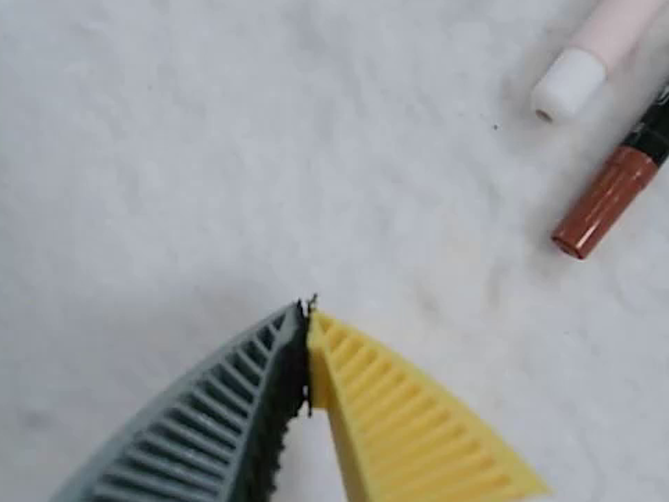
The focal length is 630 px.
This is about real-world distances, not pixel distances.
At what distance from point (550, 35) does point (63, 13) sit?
119 millimetres

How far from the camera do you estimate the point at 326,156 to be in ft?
0.485

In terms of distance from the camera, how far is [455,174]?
0.483 feet

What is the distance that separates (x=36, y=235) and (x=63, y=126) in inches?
1.08

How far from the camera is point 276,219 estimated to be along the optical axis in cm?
14.8

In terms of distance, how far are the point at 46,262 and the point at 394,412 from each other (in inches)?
3.99

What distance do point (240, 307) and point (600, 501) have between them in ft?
0.300

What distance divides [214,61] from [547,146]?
0.083 meters

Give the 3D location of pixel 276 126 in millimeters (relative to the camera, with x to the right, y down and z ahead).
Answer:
(-14, -30, 148)

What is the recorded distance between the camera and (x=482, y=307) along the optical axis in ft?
0.478

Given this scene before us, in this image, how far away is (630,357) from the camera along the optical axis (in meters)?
0.142

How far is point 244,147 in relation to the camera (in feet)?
0.488

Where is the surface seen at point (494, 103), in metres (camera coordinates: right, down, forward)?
(0.038, -0.035, 0.146)

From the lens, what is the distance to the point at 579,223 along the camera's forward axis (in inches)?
5.45

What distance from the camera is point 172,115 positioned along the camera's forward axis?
0.504ft

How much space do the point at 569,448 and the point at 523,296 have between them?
0.035 meters

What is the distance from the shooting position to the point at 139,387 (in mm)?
150

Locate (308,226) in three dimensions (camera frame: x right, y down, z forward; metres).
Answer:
(-0.006, -0.006, 0.148)
